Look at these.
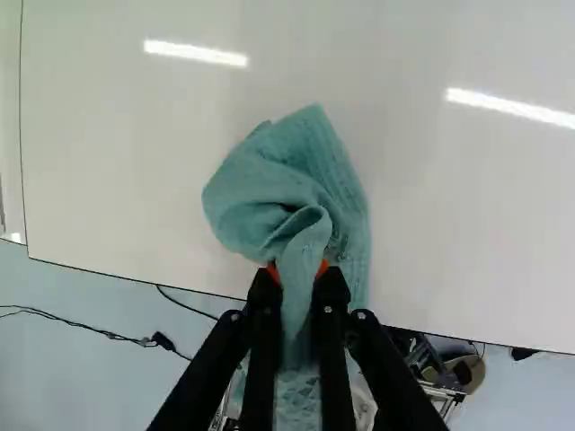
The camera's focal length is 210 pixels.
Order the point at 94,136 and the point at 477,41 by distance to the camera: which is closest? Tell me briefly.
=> The point at 477,41, by the look of it.
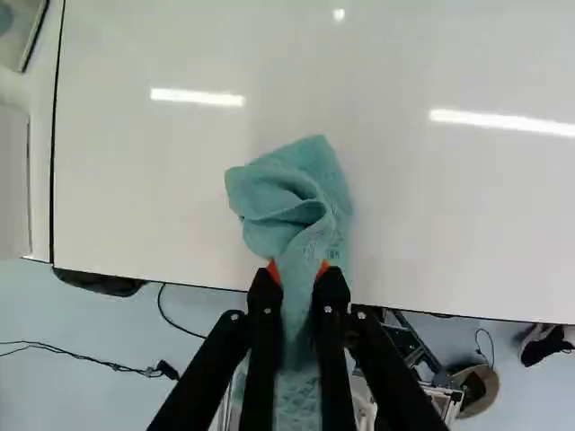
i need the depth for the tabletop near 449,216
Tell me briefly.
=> I'd say 24.1 centimeters.
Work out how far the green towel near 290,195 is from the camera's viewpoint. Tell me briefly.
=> About 16.9 centimeters from the camera.
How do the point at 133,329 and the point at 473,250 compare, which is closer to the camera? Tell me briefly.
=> The point at 473,250.
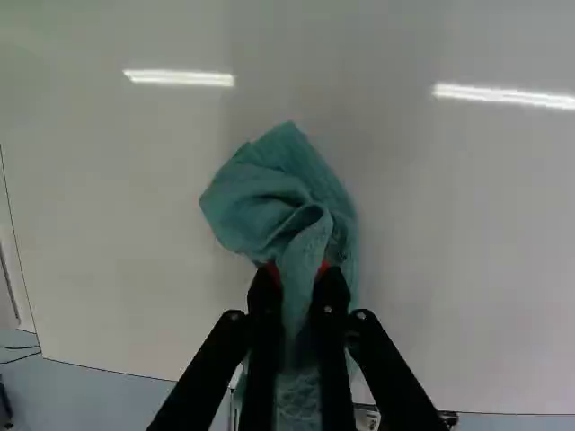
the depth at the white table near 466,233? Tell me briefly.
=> The white table near 466,233 sits about 19.8 centimeters away.
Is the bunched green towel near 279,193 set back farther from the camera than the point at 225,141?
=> no
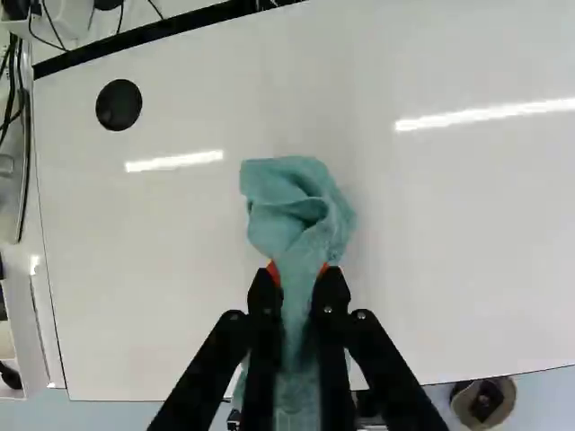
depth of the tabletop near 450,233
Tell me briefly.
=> The depth is 30.2 centimeters.
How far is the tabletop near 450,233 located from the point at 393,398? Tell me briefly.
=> I get 28.6 centimeters.
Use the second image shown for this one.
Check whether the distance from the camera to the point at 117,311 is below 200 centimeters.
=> yes
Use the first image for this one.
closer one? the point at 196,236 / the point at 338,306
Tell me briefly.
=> The point at 338,306 is closer.
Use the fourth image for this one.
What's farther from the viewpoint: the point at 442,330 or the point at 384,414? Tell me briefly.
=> the point at 442,330
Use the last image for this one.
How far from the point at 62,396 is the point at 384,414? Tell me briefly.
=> My estimate is 197.0 centimeters.
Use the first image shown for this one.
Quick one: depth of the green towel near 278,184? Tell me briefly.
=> About 16.1 centimeters.
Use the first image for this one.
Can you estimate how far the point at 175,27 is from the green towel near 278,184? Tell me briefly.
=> It comes to 17.1 centimeters.
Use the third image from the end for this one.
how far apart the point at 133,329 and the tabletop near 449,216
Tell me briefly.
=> ~154.2 centimeters
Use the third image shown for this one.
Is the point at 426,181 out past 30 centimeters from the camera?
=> no
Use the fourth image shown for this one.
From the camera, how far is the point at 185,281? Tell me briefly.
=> Somewhere near 34.5 centimeters.
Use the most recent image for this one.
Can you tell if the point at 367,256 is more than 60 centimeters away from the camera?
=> no
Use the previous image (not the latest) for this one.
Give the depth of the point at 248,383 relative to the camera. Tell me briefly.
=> 9.0 centimeters or so.
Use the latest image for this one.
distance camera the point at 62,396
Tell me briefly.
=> It's about 115.7 centimeters away.
